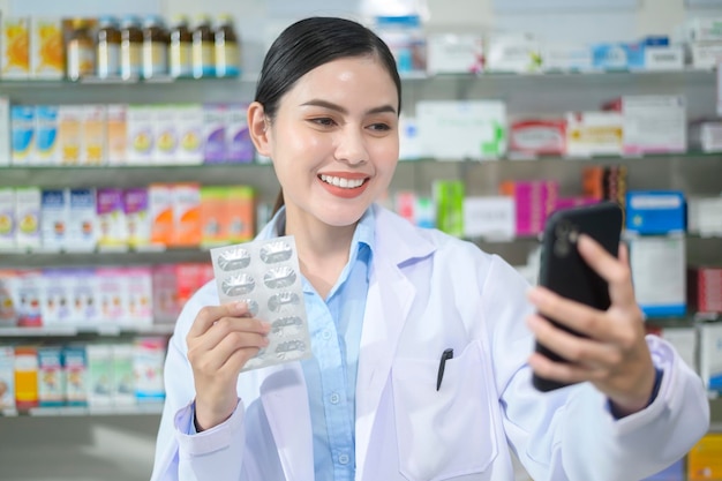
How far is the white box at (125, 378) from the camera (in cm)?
378.5
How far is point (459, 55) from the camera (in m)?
3.744
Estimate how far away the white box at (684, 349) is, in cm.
375.8
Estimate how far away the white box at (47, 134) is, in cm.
376.0
